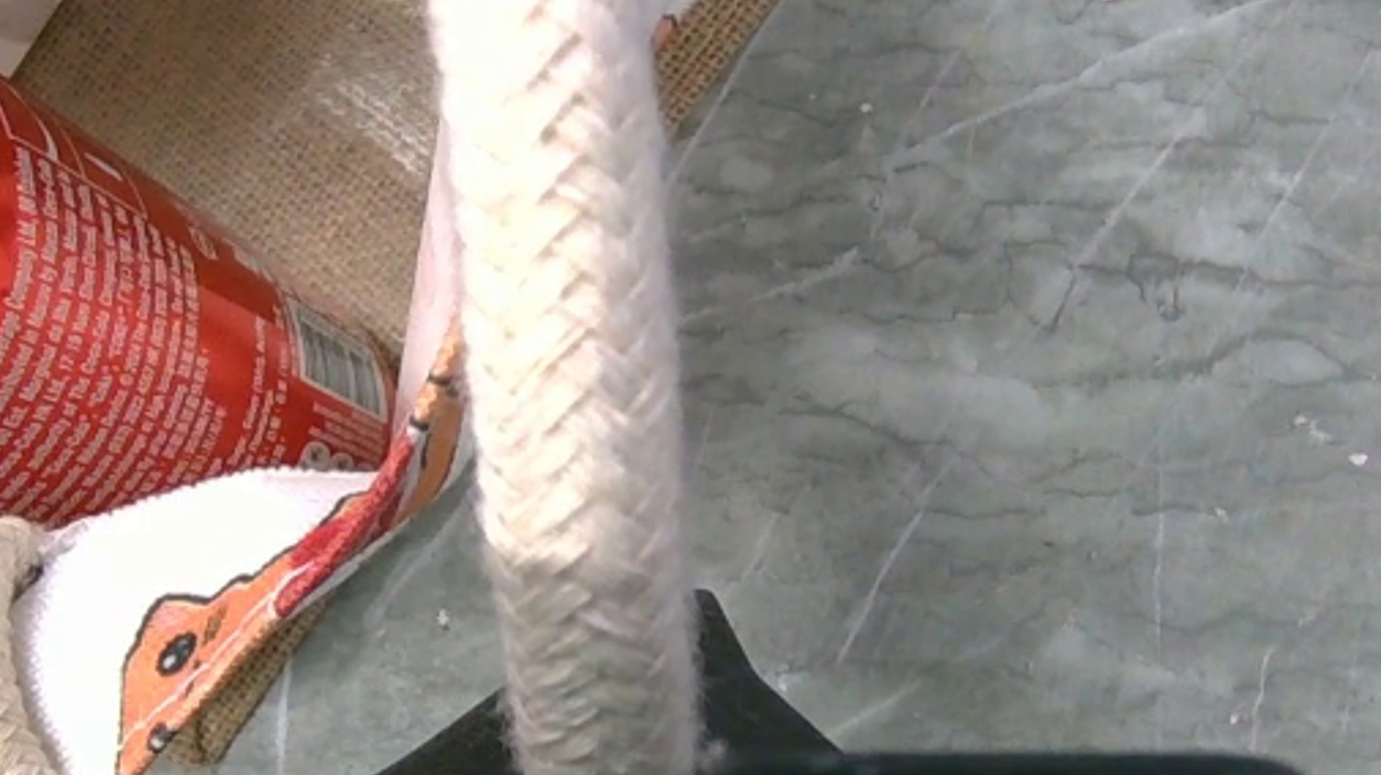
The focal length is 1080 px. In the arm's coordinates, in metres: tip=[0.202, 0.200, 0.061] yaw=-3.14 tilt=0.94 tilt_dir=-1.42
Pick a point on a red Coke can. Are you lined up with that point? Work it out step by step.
Red Coke can: pixel (45, 345)
Going straight down, the gripper lands at: (740, 583)
Offset right in the image ≈ -0.065 m
Offset up in the image ≈ 0.031 m
Image right, in the arm's axes = (cos(yaw), sin(yaw)) = (cos(-3.14), sin(-3.14)) = (-1.000, -0.002)
Image up, in the arm's axes = (-sin(yaw), cos(yaw)) = (0.002, -1.000)
Move = offset right × image right + offset up × image up = -0.065 × (-1.000, -0.002) + 0.031 × (0.002, -1.000) = (0.065, -0.031) m
New position = tip + move = (0.202, 0.200) + (0.065, -0.031) = (0.267, 0.169) m
Distance to move = √(0.065² + (-0.031)²) = 0.072 m
Lined up (within 0.02 m)? 0.072 ≥ 0.02, so no
